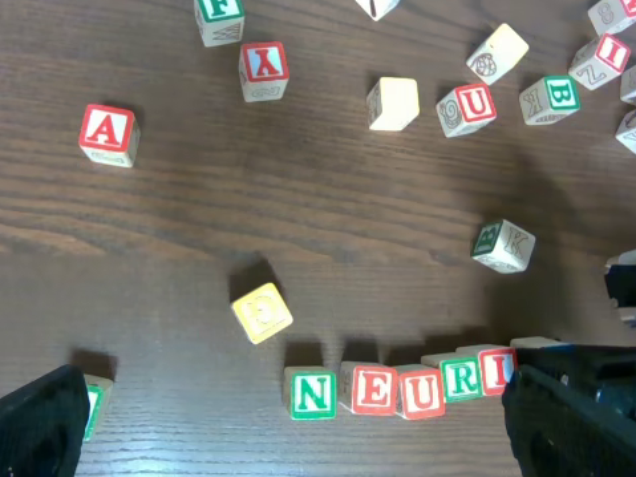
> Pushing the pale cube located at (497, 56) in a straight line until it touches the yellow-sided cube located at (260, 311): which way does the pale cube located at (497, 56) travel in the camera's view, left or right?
left
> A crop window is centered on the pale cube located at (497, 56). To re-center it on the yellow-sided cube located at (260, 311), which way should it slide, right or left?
left
